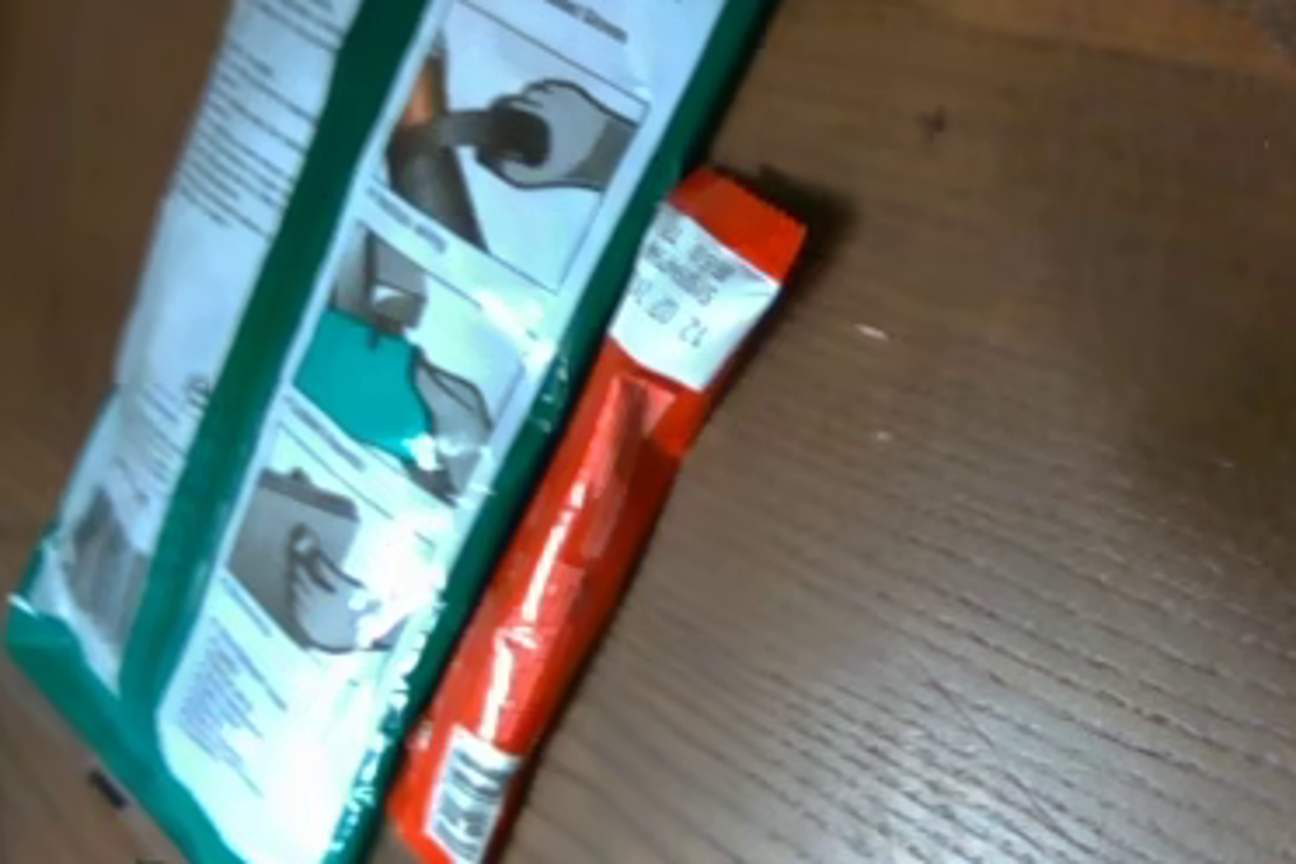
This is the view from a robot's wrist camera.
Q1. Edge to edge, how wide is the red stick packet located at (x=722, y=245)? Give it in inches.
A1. ~0.9 in

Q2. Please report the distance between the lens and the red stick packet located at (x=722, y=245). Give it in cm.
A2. ~19.5 cm

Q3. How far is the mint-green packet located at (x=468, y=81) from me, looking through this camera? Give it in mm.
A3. ~216 mm

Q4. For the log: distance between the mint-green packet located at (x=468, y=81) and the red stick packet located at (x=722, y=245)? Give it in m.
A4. ~0.065 m

